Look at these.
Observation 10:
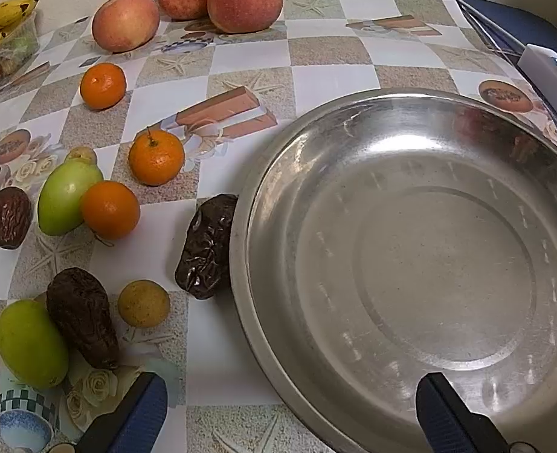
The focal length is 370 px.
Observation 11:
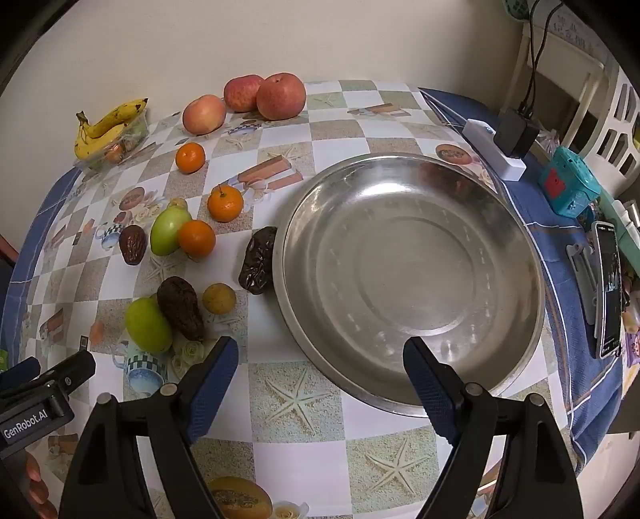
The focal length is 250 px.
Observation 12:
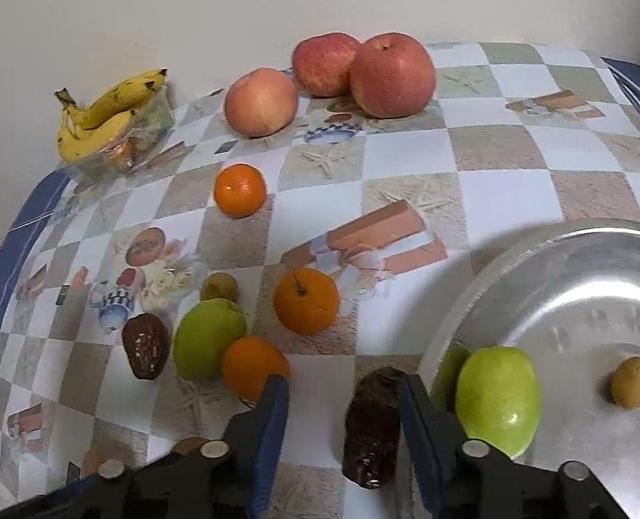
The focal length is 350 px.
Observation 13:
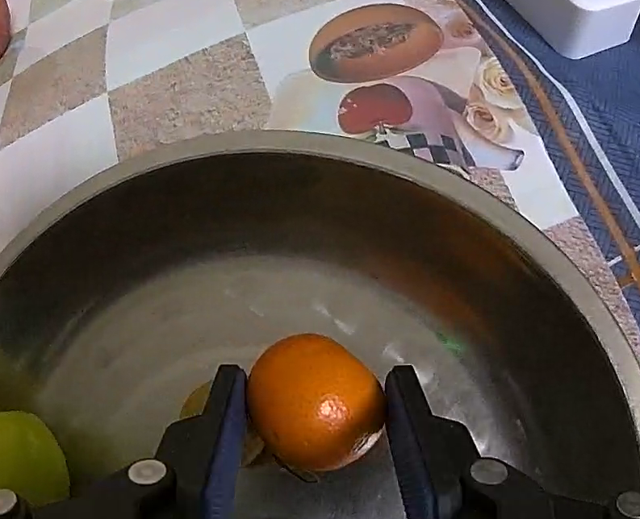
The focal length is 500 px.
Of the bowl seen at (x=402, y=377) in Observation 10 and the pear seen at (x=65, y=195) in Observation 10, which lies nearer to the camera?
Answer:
the bowl
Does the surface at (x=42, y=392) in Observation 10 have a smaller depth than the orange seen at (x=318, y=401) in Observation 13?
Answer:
no
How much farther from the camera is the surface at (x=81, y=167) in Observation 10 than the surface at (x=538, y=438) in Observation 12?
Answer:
8.2 centimetres
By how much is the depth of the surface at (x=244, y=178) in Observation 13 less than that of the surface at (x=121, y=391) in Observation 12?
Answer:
6.5 centimetres
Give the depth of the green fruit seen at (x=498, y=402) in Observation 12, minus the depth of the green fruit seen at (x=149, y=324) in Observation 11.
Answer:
-3.9 centimetres
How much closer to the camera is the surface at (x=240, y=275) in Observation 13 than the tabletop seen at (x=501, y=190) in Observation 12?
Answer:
3.9 centimetres
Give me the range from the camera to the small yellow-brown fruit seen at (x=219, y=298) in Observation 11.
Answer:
17.6 centimetres
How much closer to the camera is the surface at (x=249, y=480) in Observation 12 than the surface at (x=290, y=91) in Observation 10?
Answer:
20.4 centimetres
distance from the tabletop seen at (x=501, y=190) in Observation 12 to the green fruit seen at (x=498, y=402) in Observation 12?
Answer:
14.4 centimetres
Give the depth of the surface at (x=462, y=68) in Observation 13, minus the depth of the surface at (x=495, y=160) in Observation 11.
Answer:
-8.1 centimetres
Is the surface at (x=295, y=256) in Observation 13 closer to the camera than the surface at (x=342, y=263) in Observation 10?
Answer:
yes
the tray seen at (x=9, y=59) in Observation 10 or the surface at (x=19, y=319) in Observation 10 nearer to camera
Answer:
the surface at (x=19, y=319) in Observation 10
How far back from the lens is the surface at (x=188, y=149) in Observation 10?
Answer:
25.2 centimetres
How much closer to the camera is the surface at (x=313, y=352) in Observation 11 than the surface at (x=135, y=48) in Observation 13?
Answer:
6.3 centimetres
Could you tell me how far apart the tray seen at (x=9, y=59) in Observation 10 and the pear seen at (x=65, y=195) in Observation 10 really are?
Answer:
34.8 centimetres
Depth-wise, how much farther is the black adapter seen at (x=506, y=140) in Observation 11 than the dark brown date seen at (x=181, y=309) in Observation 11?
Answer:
5.2 centimetres
